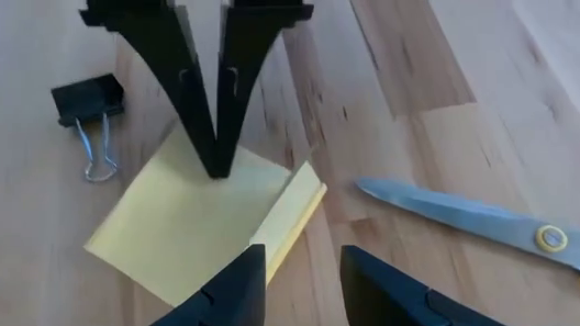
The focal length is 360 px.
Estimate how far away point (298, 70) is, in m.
0.19
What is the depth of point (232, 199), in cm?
16.8
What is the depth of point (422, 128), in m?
0.17
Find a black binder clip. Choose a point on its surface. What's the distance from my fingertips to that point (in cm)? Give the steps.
Where the fingertips would meet: at (309, 259), depth ~ 10.9 cm
Black binder clip: at (87, 99), depth ~ 18.4 cm
Ahead = object depth - fingertip depth = 18.4 - 10.9 = 7.5 cm
Right of the fingertips ~ -10.8 cm
Down from the fingertips ~ -7.0 cm
Total distance = sqrt(ahead**2 + right**2 + down**2) = sqrt(7.5**2 + (-10.8)**2 + (-7.0)**2) = 14.9 cm
